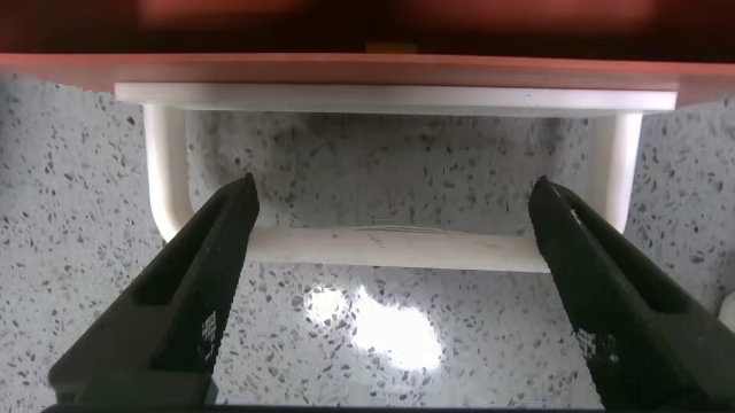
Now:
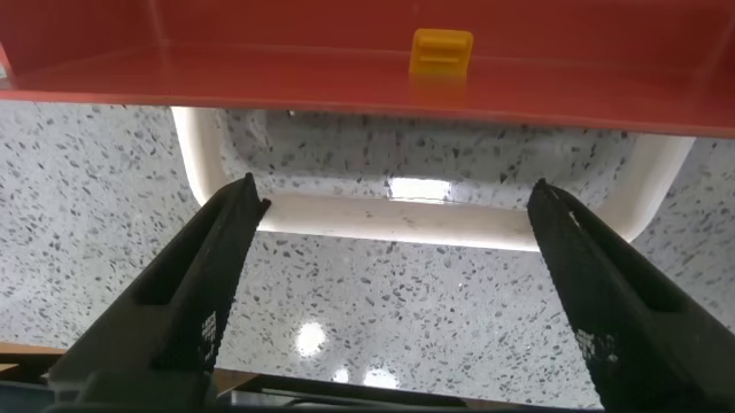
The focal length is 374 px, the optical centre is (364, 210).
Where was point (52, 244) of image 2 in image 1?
out of view
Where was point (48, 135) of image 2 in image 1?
out of view
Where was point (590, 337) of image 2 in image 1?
on the gripper
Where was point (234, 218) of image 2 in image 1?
on the gripper
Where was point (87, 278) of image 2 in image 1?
out of view
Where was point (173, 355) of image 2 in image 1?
on the gripper
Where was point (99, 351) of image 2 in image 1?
on the gripper
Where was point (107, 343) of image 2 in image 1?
on the gripper
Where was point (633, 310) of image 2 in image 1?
on the gripper
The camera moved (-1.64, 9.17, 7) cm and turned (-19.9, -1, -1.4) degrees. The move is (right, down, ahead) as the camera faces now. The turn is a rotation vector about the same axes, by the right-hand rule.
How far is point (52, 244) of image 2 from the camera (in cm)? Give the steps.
Match in image 1: out of view, so can't triangulate
Depth by eye ≈ 17.9 cm
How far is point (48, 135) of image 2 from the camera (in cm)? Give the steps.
Match in image 1: out of view, so can't triangulate
Depth by eye ≈ 15.1 cm
